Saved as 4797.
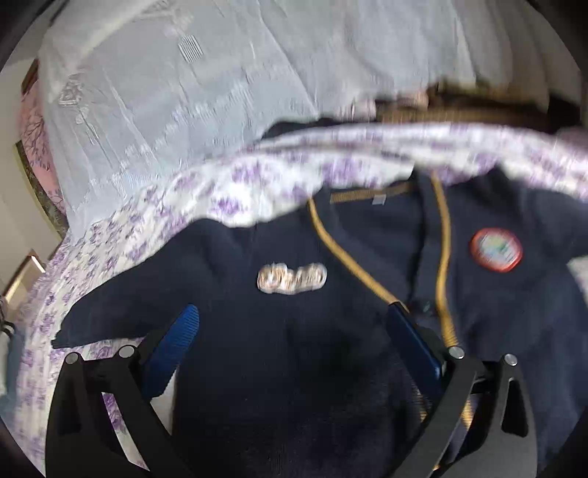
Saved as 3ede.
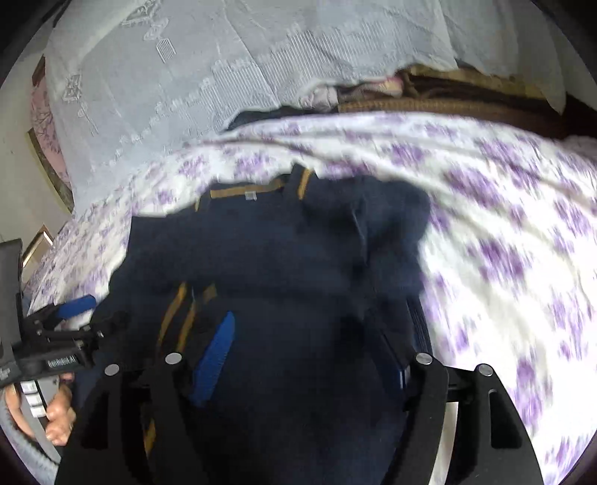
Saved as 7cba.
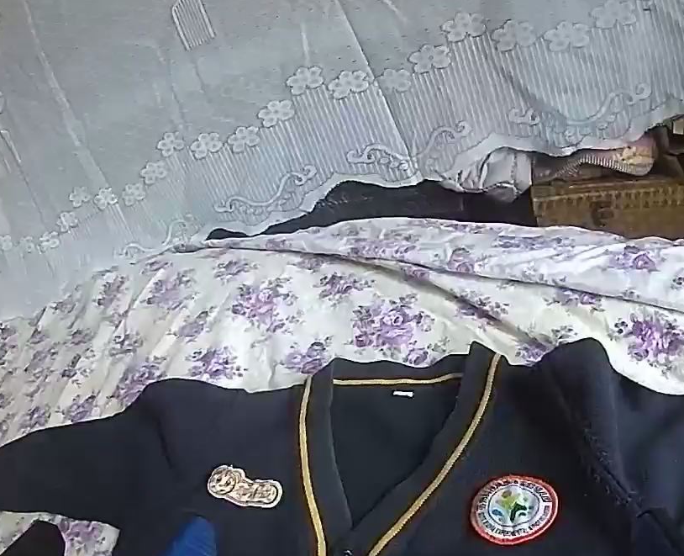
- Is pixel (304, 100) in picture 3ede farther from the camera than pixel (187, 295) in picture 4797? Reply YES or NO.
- YES
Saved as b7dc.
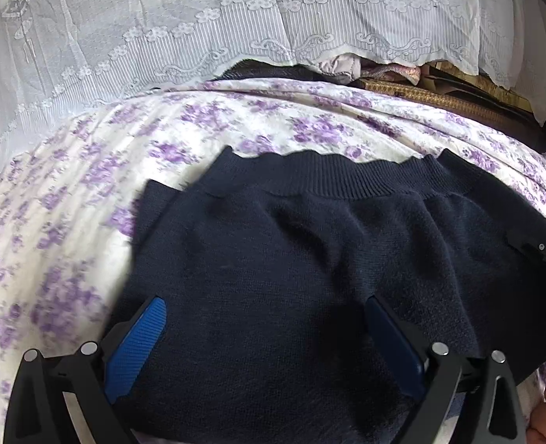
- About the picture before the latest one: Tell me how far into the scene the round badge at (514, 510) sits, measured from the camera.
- around 0.248 m
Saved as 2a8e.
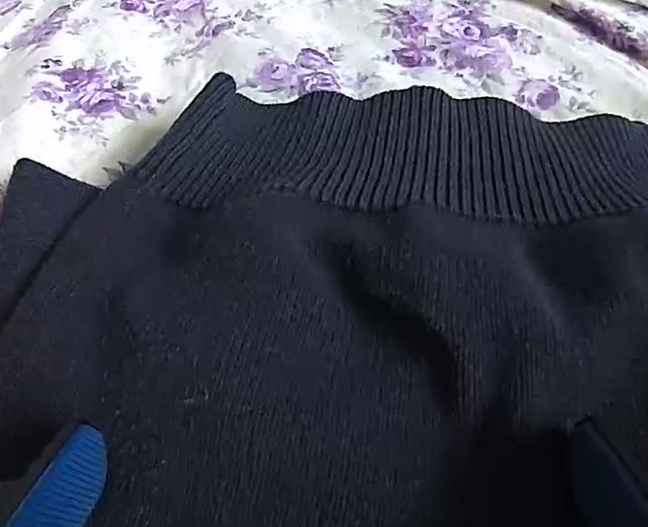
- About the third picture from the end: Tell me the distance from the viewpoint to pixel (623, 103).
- around 0.508 m
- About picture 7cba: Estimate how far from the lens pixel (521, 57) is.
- around 0.537 m
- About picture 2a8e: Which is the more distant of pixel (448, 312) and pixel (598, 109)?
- pixel (598, 109)
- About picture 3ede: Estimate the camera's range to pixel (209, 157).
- around 0.401 m
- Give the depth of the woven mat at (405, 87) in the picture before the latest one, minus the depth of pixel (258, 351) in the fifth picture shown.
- 0.298 m
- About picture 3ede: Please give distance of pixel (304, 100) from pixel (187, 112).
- around 0.340 m
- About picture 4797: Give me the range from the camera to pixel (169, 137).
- around 0.524 m
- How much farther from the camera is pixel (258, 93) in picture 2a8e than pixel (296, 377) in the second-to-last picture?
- 0.134 m
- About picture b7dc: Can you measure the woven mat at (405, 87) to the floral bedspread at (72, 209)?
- around 0.631 m
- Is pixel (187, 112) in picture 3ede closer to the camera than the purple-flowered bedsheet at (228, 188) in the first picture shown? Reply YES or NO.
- NO
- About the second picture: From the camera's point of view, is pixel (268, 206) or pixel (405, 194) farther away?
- pixel (268, 206)
